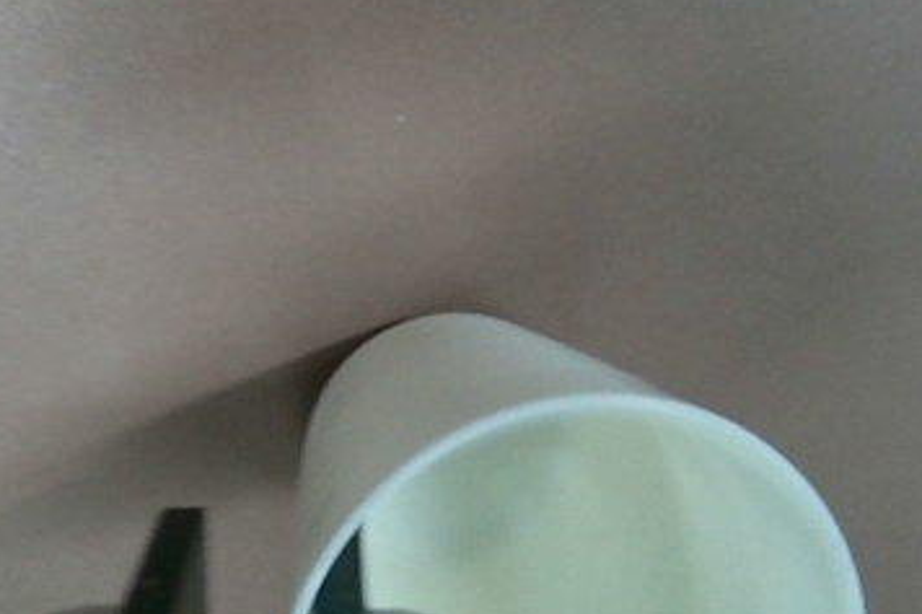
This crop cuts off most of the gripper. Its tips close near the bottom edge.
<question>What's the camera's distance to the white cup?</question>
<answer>0.208 meters</answer>
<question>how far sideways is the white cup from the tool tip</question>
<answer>right by 0.056 meters</answer>
